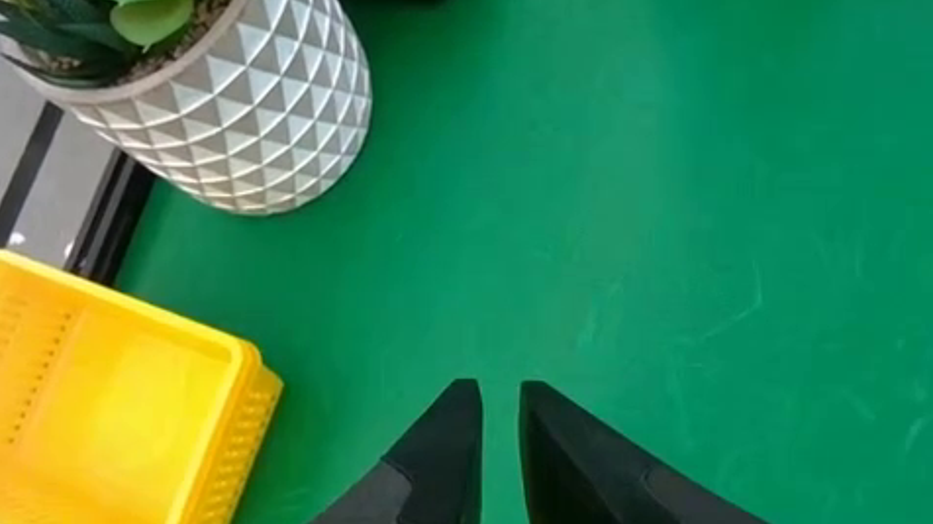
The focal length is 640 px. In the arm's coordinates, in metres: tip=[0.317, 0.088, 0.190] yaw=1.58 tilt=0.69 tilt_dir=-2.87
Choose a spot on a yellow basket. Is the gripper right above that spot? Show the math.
Yellow basket: pixel (85, 426)
Spot straight below the gripper: (552, 474)
Gap right in the picture ≈ -0.245 m
Gap up in the picture ≈ 0.027 m
Picture right, in the arm's axes = (cos(yaw), sin(yaw)) = (cos(1.58), sin(1.58)) = (-0.009, 1.000)
Picture up, in the arm's axes = (-sin(yaw), cos(yaw)) = (-1.000, -0.009)
Move = gap right · picture right + gap up · picture up = -0.245 · (-0.009, 1.000) + 0.027 · (-1.000, -0.009) = (-0.025, -0.245) m
Goal = tip + move = (0.317, 0.088) + (-0.025, -0.245) = (0.292, -0.157) m
Length of the move = √((-0.025)² + (-0.245)²) = 0.246 m
Lined up (within 0.02 m)? 0.246 ≥ 0.02, so no
